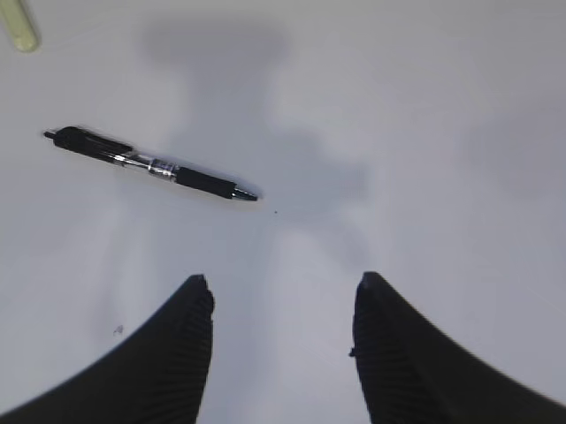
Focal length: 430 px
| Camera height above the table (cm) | 28.8 |
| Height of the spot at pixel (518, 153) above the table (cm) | 0.0 |
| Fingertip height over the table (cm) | 16.6 |
